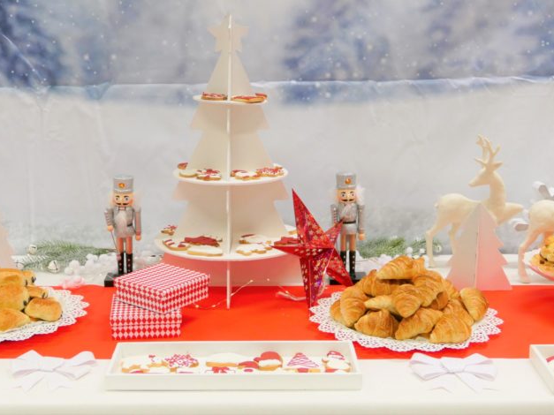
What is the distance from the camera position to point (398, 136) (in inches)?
117

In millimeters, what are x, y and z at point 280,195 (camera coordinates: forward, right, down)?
(2414, 10, -33)

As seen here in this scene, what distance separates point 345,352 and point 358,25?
1.37 meters

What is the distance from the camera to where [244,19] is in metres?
2.85

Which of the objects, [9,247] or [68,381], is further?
[9,247]

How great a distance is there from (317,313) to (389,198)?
0.99 metres

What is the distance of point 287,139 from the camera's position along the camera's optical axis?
2938 mm

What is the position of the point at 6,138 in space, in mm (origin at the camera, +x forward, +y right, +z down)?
(2943, -920, -236)

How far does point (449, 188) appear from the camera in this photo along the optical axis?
119 inches

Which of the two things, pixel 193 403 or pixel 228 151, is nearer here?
pixel 193 403

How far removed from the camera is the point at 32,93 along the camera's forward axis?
2.89 metres

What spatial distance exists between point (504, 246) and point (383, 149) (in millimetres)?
560

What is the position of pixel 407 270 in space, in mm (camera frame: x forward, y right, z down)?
(2026, 304, 147)

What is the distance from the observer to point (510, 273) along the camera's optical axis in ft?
8.32

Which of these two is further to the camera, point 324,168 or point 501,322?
point 324,168

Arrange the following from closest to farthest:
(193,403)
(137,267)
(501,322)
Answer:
1. (193,403)
2. (501,322)
3. (137,267)

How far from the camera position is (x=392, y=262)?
2.04 m

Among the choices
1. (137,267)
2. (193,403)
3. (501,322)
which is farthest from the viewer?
(137,267)

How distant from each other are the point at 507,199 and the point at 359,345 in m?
1.30

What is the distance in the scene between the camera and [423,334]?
1.95 meters

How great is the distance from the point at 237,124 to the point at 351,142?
2.33 ft

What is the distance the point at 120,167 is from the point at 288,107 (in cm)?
61

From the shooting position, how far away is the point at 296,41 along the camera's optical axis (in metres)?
2.86
